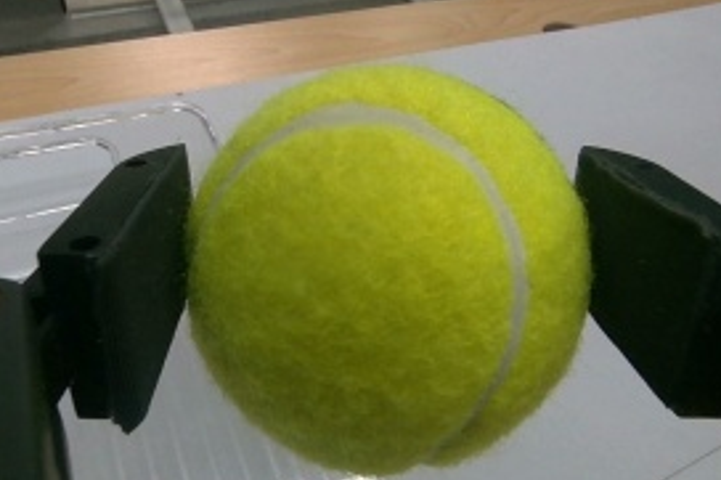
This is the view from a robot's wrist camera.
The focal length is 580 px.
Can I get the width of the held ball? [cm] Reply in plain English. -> It's about 6.6 centimetres across.
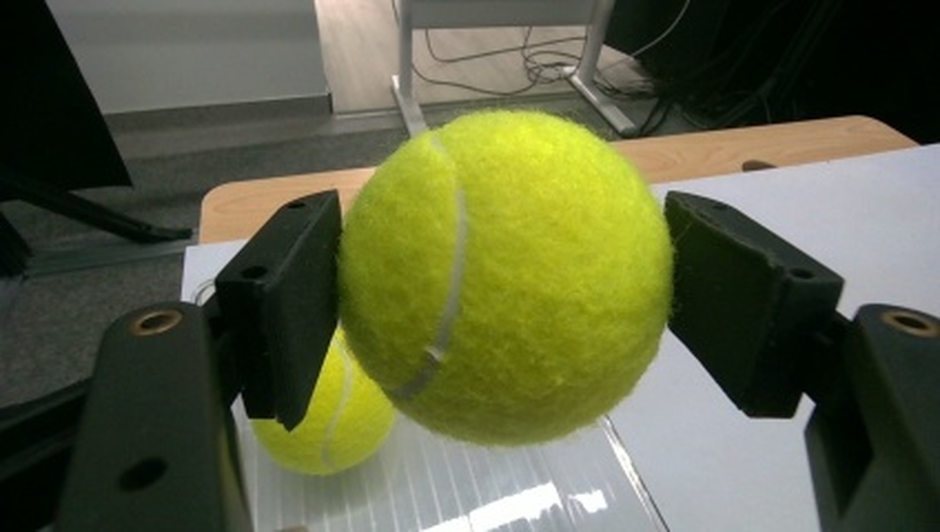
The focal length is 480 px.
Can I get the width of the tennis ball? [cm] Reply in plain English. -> It's about 6.6 centimetres across.
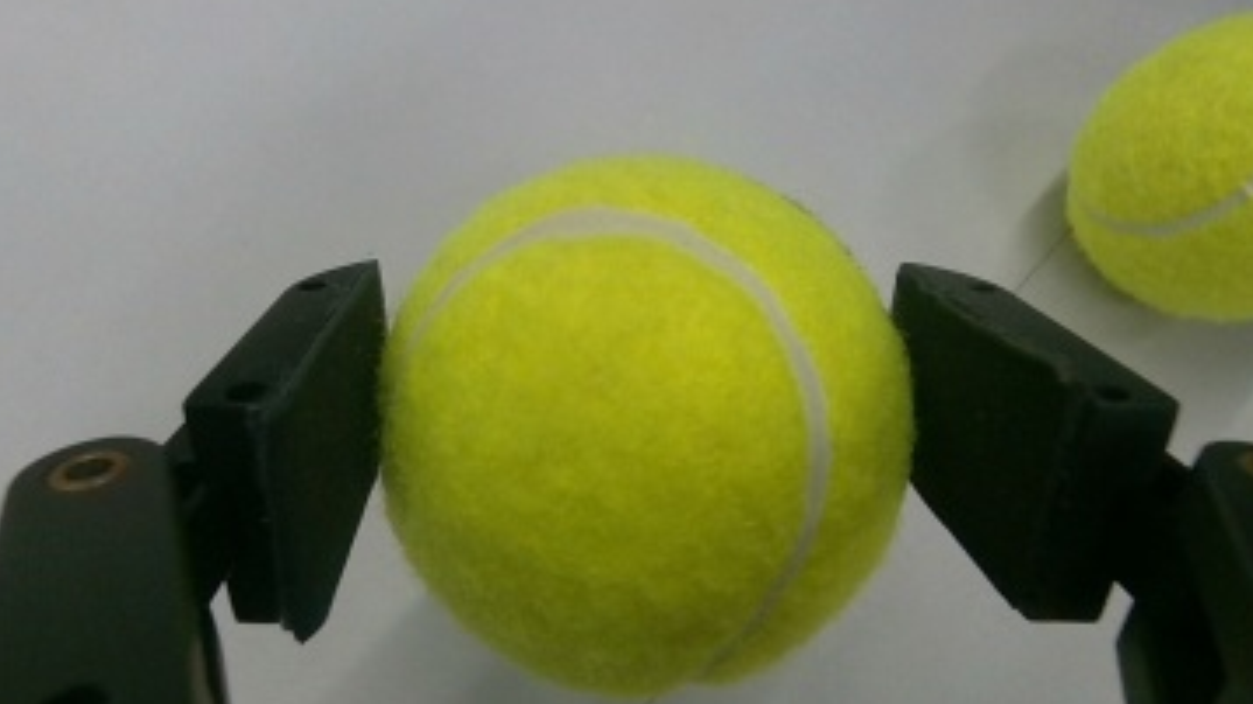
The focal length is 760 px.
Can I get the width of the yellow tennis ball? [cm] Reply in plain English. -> It's about 6.6 centimetres across.
